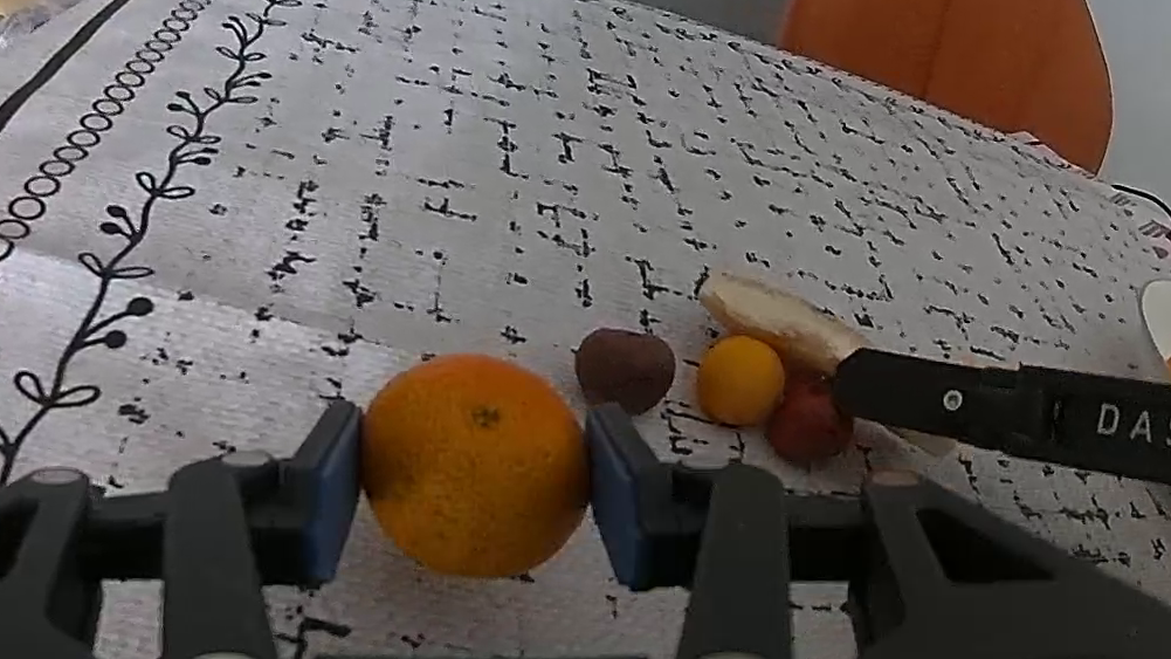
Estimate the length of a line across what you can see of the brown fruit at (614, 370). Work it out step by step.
Physical span ≈ 2.6 cm
Edges: (575, 365), (674, 379)
Span in pixels = √((674 − 575)² + (379 − 365)²) = 100 px
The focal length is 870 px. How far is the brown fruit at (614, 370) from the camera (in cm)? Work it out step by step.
Depth = focal length × physical span ÷ span in pixels = 870 × 2.6 ÷ 100 = 22.6 cm
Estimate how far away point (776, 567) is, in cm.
7.6
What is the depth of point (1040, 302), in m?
0.35
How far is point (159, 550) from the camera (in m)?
0.09
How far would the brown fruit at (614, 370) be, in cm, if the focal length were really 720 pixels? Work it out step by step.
Depth = focal length × physical span ÷ span in pixels = 720 × 2.6 ÷ 100 = 18.7 cm
